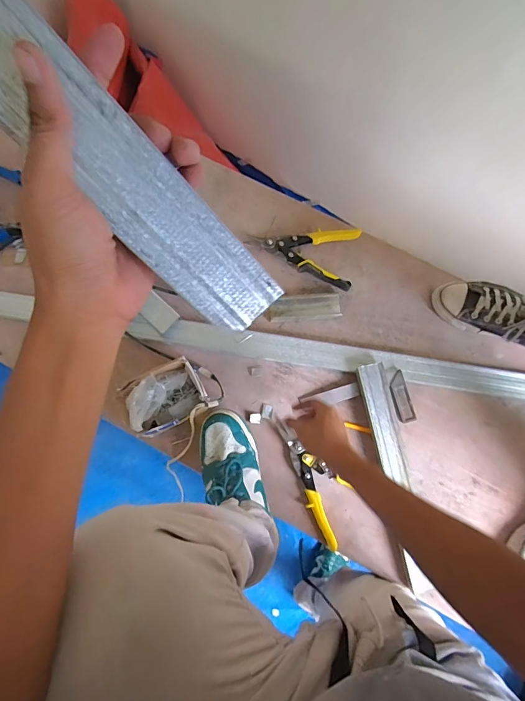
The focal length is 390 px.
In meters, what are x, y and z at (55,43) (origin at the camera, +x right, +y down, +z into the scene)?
(-0.095, -0.141, 0.180)

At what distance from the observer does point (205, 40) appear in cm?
131.4

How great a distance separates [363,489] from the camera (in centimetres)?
49.3

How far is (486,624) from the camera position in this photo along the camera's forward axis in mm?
358

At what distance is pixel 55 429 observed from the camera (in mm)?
212

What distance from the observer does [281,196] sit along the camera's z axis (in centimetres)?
86.7

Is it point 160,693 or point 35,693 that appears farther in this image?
point 160,693

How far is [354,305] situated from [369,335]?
0.224ft

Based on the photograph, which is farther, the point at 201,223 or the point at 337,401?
the point at 337,401

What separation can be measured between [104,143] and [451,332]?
76.4cm

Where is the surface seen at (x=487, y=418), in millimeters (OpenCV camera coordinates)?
(437, 132, 758)

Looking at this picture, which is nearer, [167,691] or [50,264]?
[50,264]

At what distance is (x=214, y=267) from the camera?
0.239m

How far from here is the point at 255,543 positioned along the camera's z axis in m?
0.545

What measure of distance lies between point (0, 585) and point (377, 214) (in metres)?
1.658

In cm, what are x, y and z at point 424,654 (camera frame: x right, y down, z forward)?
(17.0, 31.9, 41.1)

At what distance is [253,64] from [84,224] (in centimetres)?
141.9

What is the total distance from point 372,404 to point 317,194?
1.101 metres

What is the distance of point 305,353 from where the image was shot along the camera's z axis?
0.771m

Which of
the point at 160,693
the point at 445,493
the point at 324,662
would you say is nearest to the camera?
the point at 160,693

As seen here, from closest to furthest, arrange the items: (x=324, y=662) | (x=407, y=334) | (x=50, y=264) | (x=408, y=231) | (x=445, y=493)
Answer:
(x=50, y=264) → (x=324, y=662) → (x=445, y=493) → (x=407, y=334) → (x=408, y=231)

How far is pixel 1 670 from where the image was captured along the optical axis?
0.189 meters

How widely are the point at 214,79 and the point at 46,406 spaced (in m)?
1.589
